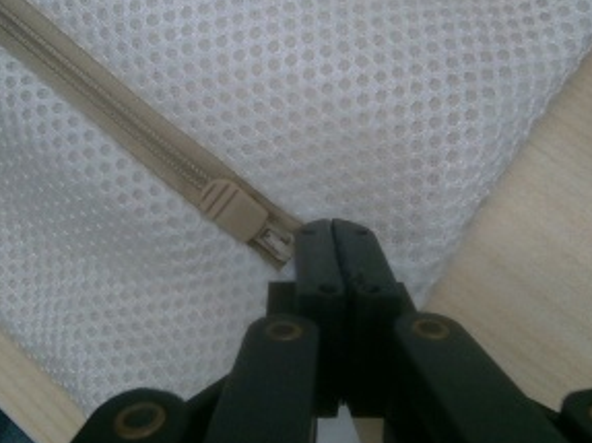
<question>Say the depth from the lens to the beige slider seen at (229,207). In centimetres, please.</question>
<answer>11.3 centimetres</answer>
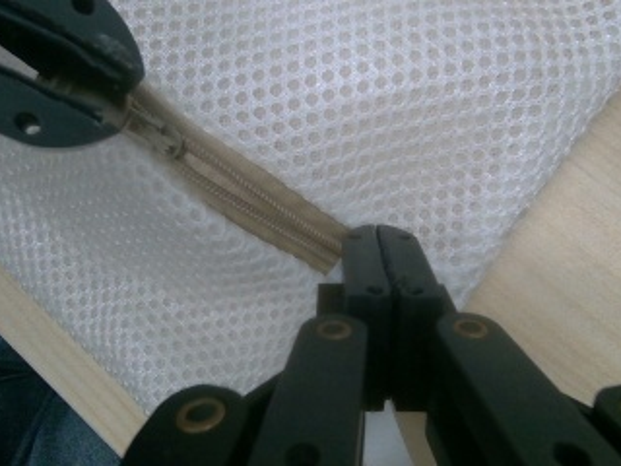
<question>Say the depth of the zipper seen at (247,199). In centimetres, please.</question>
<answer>11.0 centimetres</answer>
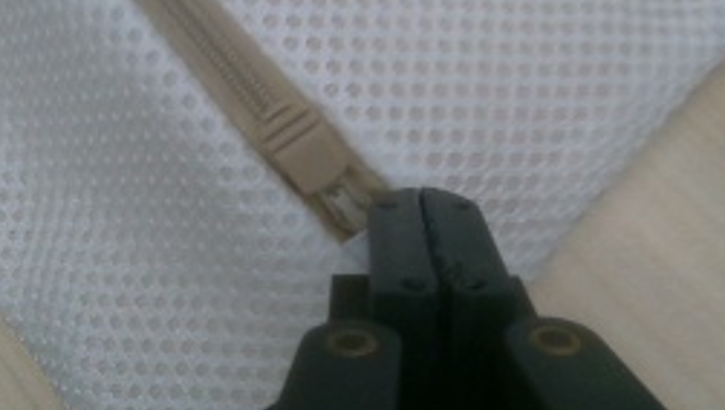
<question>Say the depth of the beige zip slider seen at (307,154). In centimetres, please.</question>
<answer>10.1 centimetres</answer>
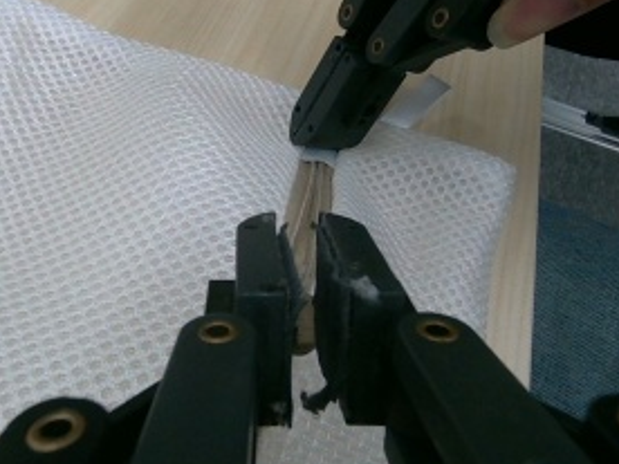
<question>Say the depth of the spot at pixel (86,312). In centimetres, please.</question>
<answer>14.1 centimetres</answer>
